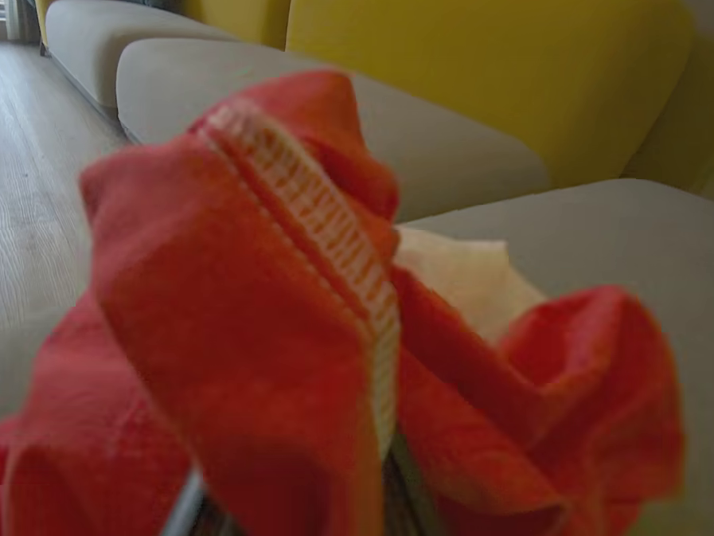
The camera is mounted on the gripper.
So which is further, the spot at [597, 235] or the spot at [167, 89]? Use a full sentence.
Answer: Between the spot at [597, 235] and the spot at [167, 89], the object deeper in the scene is the spot at [167, 89].
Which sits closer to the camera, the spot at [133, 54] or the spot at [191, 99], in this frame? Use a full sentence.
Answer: Weighing the spot at [133, 54] against the spot at [191, 99] for camera distance, the nearer is the spot at [191, 99].
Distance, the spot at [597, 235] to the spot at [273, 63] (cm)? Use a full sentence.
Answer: The distance of the spot at [597, 235] from the spot at [273, 63] is about 79.5 centimeters.
